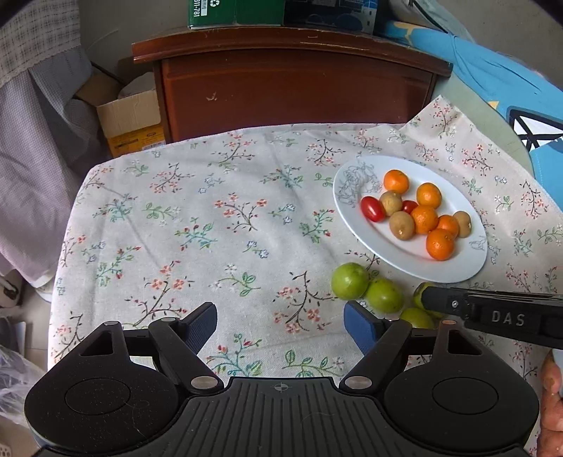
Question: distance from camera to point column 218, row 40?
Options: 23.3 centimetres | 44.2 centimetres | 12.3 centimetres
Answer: 23.3 centimetres

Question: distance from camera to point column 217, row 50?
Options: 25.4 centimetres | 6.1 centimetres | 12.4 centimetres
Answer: 25.4 centimetres

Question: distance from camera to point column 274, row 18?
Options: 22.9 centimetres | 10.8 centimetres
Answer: 22.9 centimetres

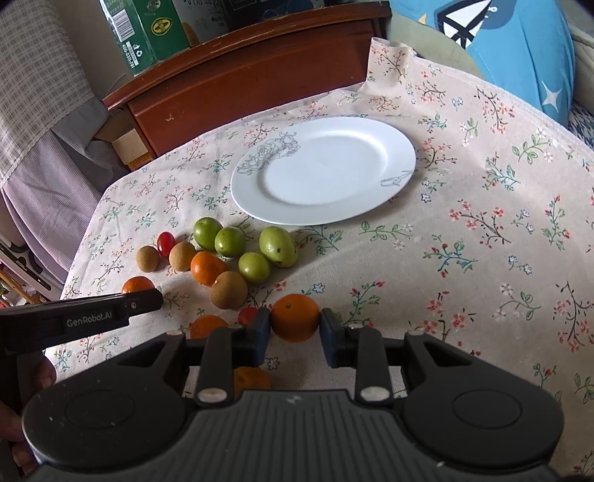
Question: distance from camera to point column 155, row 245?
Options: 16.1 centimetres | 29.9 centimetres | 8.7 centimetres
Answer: 29.9 centimetres

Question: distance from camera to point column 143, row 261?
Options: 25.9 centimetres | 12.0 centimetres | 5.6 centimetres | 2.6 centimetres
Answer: 25.9 centimetres

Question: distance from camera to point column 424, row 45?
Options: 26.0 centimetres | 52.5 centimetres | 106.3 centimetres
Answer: 26.0 centimetres

